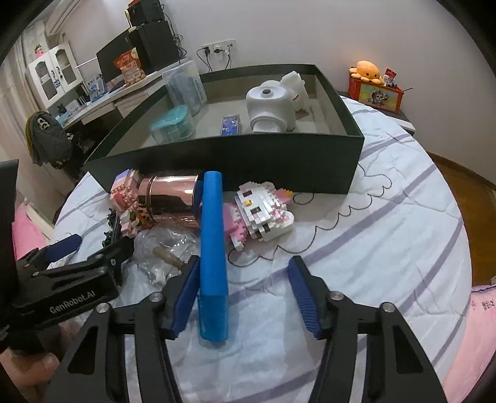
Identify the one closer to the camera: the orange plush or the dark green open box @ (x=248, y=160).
dark green open box
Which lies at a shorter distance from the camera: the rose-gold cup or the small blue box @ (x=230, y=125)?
rose-gold cup
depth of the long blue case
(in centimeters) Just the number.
10.0
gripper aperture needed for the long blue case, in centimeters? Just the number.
1.4
